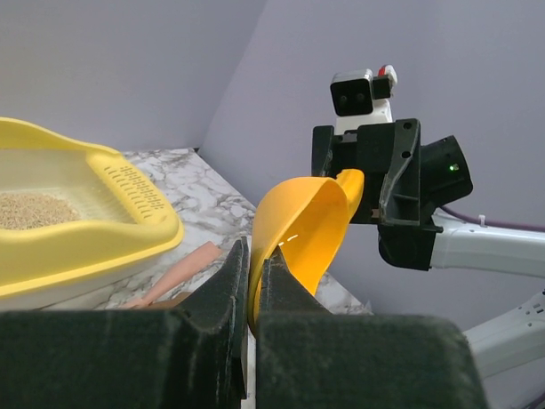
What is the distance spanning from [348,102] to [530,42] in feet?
1.68

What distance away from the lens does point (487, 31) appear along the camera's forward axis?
2.175ft

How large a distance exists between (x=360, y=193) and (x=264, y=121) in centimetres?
71.5

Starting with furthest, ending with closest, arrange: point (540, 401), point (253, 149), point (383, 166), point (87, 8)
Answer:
point (253, 149) → point (540, 401) → point (87, 8) → point (383, 166)

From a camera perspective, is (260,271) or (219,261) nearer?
(260,271)

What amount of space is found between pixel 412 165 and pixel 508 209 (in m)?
0.52

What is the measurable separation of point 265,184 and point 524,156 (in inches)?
23.70

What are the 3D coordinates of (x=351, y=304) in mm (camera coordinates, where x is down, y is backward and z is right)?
(235, -815, 186)

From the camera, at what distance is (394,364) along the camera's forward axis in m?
0.03

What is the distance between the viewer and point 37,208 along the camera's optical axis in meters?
0.56

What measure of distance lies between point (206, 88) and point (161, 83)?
0.15m

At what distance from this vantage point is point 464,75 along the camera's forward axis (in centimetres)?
69.5

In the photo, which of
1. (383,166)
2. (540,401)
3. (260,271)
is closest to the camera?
(260,271)

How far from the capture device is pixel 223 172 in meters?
1.06

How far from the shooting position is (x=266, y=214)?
0.16m

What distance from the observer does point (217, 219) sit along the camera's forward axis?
0.82 m

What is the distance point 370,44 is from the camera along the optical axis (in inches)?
30.68

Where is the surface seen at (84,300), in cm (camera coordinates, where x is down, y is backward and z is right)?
(13.8, -49.7, -27.1)

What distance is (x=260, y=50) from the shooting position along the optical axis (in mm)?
921

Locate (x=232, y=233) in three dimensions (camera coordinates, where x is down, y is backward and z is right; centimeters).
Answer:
(6.7, -80.5, -9.2)

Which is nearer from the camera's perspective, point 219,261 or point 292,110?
point 219,261

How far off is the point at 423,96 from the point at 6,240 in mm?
759

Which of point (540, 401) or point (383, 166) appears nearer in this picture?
point (383, 166)
